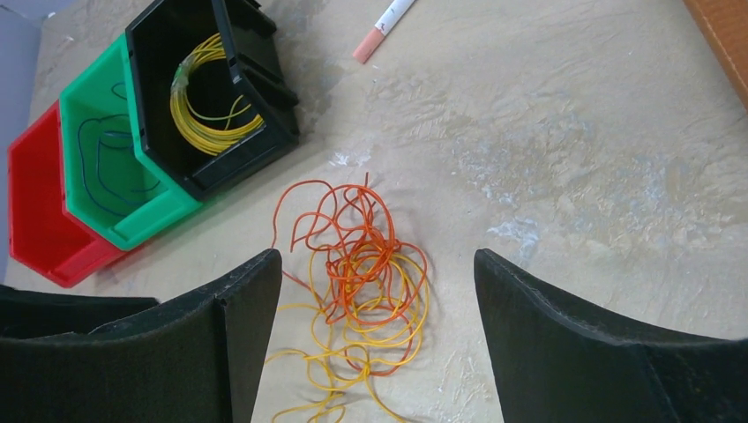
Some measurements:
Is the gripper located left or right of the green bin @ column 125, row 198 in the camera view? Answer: Right
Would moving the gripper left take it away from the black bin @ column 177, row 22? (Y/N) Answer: N
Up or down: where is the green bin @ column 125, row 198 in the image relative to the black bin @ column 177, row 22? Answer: Down
